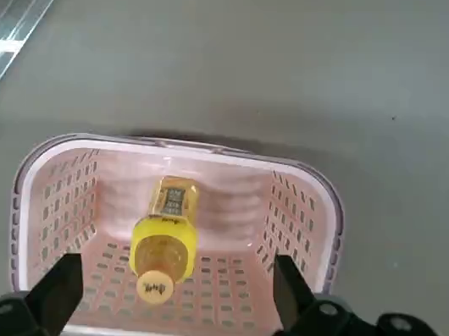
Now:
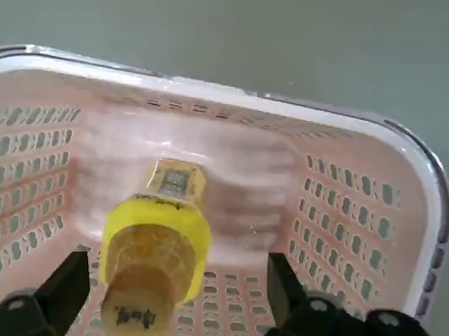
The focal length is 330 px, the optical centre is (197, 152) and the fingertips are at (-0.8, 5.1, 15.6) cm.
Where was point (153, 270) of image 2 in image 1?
[163, 263]
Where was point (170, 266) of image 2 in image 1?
[173, 260]
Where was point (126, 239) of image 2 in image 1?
[146, 245]
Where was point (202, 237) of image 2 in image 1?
[192, 240]
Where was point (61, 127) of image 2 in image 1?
[90, 162]
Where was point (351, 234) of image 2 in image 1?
[296, 228]
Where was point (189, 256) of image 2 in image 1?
[184, 253]
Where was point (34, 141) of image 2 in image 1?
[74, 176]
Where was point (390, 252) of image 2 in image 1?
[313, 241]
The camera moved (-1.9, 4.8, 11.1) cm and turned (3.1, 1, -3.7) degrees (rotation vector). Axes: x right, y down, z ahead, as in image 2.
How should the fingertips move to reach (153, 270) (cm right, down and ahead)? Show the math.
In image 1: (163, 263)
Lens distortion: small
Corrected for the turn = (163, 263) rotated by (-3.1, -1, 3.7) degrees = (149, 281)
Disparity in y = 281 − 270 = 11 px
Pixels from centre = 281 − 152 = 129 px
Depth = (focal length × move down − pixels from centre × move ahead) ÷ disparity = (330 × 4.8 − 129 × 11.1) ÷ 11 = (1584 − 1431.9) ÷ 11 = 152.1 ÷ 11 = 13.8 cm
Right of the camera = (x − centre x) × depth ÷ focal length = (153 − 197) × 13.8 ÷ 330 = -1.8 cm
Down from the camera = (y − centre y) × depth ÷ focal length = (270 − 152) × 13.8 ÷ 330 = 4.9 cm
Offset = (right, down, depth) − fingertips = (-1.8, 4.9, 13.8) − (-0.8, 5.1, 15.6) = (-1.0, -0.2, -1.8) cm
Between the fingers? yes
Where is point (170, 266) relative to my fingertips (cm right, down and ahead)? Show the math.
In image 1: (173, 260)
Lens distortion: small
Corrected for the turn = (173, 260) rotated by (-3.1, -1, 3.7) degrees = (159, 278)
Disparity in y = 278 − 266 = 12 px
Pixels from centre = 278 − 152 = 126 px
Depth = (focal length × move down − pixels from centre × move ahead) ÷ disparity = (330 × 4.8 − 126 × 11.1) ÷ 12 = (1584 − 1398.6) ÷ 12 = 185.4 ÷ 12 = 15.5 cm
Right of the camera = (x − centre x) × depth ÷ focal length = (170 − 197) × 15.5 ÷ 330 = -1.3 cm
Down from the camera = (y − centre y) × depth ÷ focal length = (266 − 152) × 15.5 ÷ 330 = 5.4 cm
Offset = (right, down, depth) − fingertips = (-1.3, 5.4, 15.5) − (-0.8, 5.1, 15.6) = (-0.5, 0.3, -0.1) cm
Between the fingers? yes
